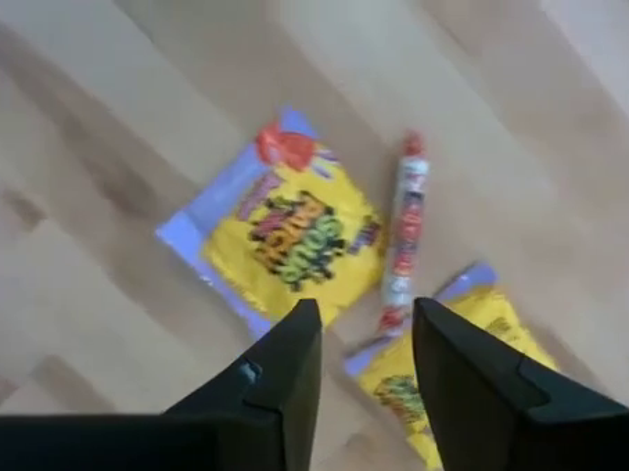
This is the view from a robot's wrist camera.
* **the roll near (405, 227) axial distance ahead of gripper:** 3 in.
* **lateral correction for the roll near (405, 227):** Right.
